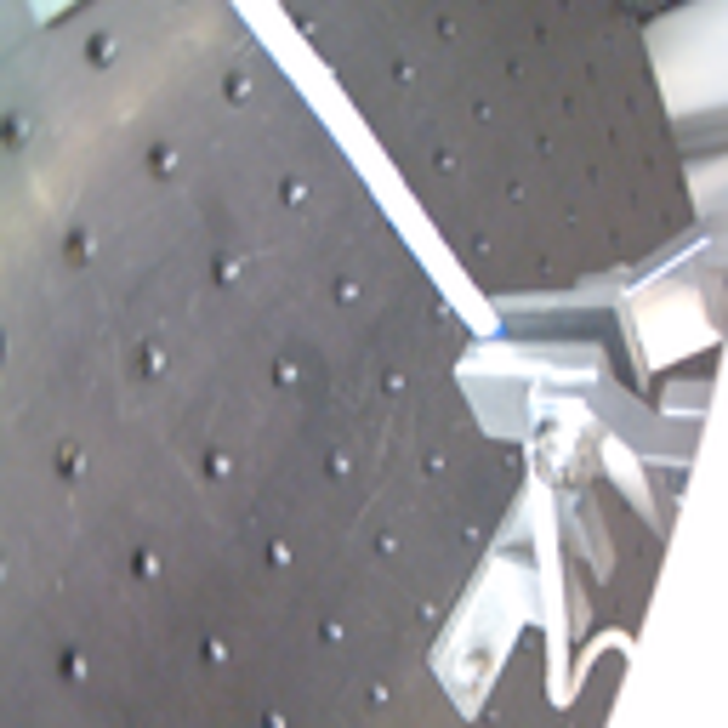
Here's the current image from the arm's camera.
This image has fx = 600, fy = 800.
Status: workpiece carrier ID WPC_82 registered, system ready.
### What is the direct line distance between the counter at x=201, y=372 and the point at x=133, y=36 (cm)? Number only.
6.2

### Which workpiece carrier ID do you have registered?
The registered workpiece carrier ID is WPC_82.

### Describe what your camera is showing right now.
A long white strip reaches down to some silvery metal parts on the right, above a dark grey surface dotted with regular rows of small round marks.

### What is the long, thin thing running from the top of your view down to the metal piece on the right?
A white rod or tube

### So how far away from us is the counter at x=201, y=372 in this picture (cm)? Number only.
13.7

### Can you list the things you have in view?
I can see a dark surface covered in rows of small dots, a long white strip, some silvery metal parts and a thin pale cable or tube.

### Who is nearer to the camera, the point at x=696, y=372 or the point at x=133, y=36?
point at x=133, y=36

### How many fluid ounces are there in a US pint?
There are 16 US fluid ounces in a US pint.

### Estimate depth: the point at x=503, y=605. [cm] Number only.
19.5

